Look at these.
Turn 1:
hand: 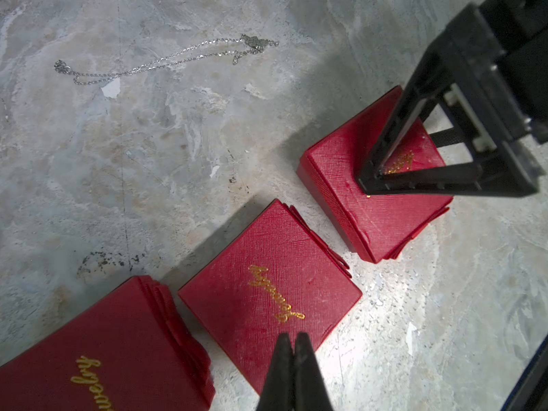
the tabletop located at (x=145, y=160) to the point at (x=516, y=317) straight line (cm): 33.8
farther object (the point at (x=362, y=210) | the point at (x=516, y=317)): point at (x=516, y=317)
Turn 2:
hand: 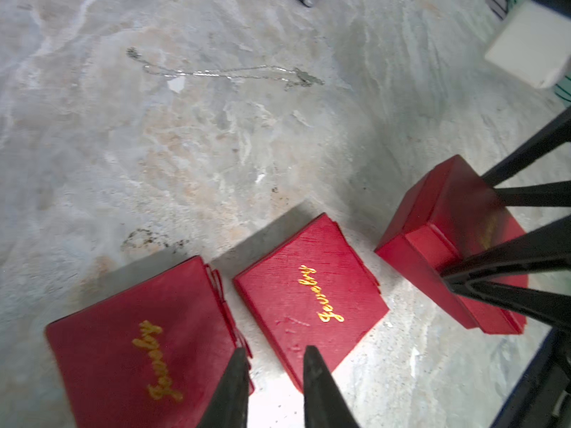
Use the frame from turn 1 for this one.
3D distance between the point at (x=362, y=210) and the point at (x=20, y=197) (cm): 25.3
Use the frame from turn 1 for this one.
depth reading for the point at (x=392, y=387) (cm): 16.7
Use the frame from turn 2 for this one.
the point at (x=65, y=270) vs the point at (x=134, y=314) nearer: point at (x=134, y=314)
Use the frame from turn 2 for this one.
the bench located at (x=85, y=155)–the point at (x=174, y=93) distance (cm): 8.8
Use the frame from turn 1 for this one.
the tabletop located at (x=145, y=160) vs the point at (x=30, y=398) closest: point at (x=30, y=398)
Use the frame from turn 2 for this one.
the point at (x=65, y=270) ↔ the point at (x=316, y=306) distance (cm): 17.3
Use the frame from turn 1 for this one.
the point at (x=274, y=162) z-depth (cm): 20.3
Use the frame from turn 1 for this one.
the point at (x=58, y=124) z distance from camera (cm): 20.3
